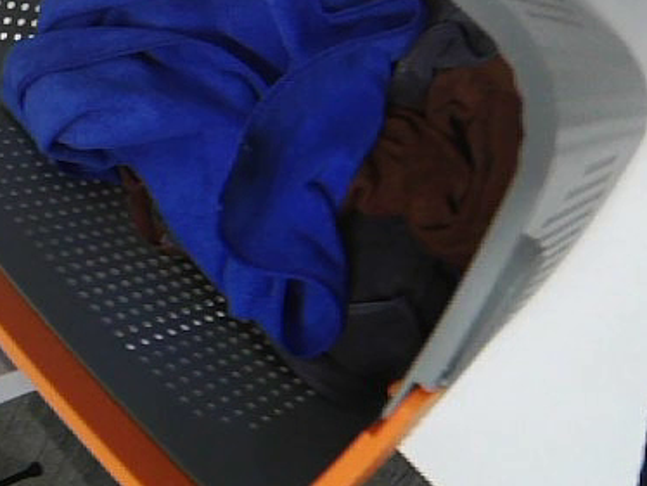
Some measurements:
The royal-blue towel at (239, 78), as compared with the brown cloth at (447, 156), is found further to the left in the image.
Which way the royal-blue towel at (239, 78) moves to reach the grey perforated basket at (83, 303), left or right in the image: left.
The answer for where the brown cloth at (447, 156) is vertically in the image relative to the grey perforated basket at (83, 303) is up.
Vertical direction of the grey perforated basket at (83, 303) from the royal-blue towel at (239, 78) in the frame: down
